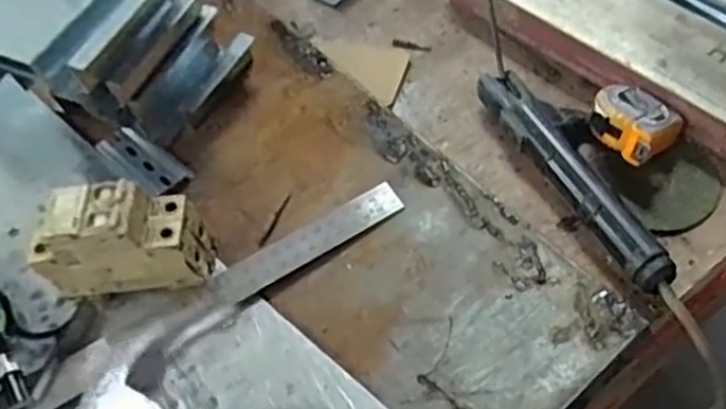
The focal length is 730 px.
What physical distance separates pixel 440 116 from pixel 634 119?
154 millimetres

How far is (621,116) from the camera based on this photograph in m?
0.46

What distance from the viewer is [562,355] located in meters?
0.41

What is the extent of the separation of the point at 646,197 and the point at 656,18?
5.91 inches

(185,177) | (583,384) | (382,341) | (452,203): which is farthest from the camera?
(185,177)

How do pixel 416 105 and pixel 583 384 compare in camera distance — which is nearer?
pixel 583 384

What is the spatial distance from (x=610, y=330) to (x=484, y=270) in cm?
8.8

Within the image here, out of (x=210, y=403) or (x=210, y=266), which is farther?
(x=210, y=266)

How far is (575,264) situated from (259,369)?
0.649 feet

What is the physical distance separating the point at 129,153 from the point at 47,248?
12.0cm

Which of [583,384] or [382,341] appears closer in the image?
[583,384]

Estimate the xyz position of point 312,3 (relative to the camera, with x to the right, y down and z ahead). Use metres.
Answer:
(-0.036, -0.171, 0.660)

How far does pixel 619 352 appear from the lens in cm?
38.9

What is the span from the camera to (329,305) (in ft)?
1.51

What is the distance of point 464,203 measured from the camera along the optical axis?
1.574ft

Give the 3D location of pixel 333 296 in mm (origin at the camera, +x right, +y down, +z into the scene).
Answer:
(-14, 57, 466)

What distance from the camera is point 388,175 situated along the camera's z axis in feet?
1.67

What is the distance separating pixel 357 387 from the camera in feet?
1.37

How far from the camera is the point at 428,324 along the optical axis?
437mm

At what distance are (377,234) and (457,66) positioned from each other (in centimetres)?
17.8

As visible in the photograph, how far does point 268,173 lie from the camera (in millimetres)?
538

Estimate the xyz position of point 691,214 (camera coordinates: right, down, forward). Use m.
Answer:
(0.219, 0.006, 0.453)

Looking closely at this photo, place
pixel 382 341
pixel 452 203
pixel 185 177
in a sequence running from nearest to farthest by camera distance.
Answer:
pixel 382 341
pixel 452 203
pixel 185 177
